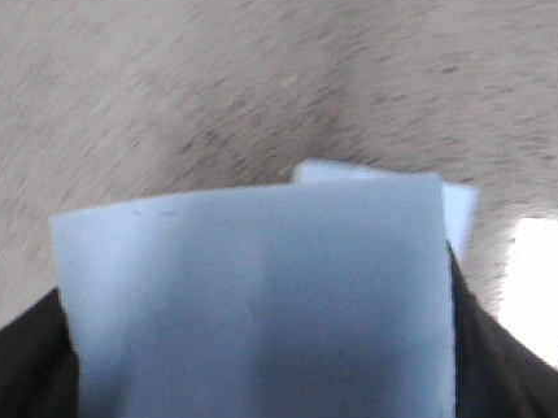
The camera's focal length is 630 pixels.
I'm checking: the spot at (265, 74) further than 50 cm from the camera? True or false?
false

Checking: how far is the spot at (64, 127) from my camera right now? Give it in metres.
~0.304 m

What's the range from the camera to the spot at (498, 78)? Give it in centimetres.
~26.5 cm

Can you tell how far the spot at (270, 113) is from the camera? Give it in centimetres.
~28.3 cm

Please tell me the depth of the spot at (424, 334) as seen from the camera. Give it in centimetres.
~9.6 cm

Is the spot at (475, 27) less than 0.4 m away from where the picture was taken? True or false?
true

